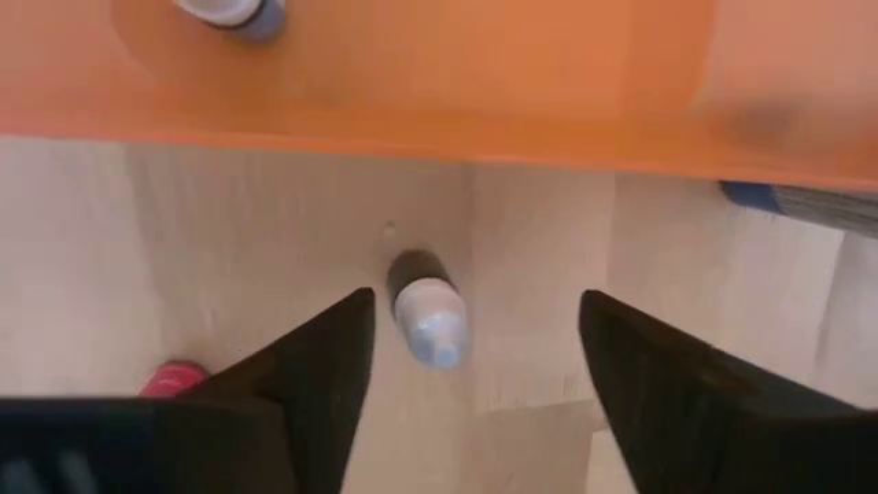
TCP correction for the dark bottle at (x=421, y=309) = left: 0.014 m and up: 0.006 m
